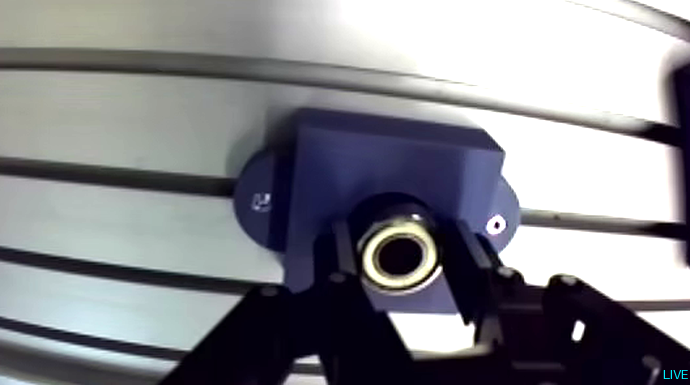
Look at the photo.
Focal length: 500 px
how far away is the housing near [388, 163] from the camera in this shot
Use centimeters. 17.4
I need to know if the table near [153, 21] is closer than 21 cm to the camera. Yes
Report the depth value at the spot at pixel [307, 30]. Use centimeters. 17.5
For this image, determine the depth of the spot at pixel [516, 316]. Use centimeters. 11.1
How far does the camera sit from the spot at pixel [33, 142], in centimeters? 18.5
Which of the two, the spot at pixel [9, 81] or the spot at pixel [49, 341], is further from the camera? spot at pixel [49, 341]
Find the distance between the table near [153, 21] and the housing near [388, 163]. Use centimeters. 10.1
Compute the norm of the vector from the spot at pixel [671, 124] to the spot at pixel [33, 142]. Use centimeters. 28.9
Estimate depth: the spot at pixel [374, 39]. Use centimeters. 17.8
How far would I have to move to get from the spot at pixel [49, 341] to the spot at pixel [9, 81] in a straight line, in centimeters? 14.8
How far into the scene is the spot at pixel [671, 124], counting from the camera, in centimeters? 20.0
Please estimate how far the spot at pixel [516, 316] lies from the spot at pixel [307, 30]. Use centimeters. 12.1
